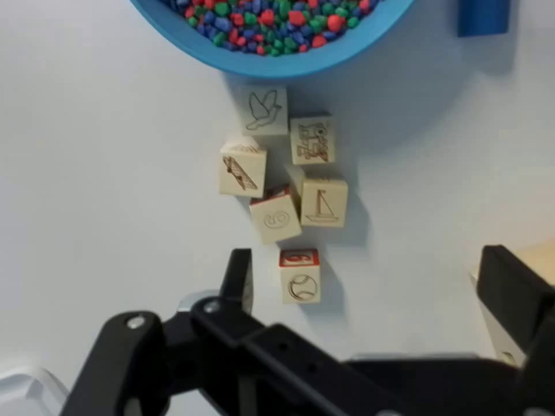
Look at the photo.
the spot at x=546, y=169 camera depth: 30.3 centimeters
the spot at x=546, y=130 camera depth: 29.4 centimeters
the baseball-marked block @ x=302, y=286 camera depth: 30.9 centimeters
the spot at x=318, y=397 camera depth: 7.5 centimeters
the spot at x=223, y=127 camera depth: 30.2 centimeters
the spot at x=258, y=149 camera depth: 29.1 centimeters
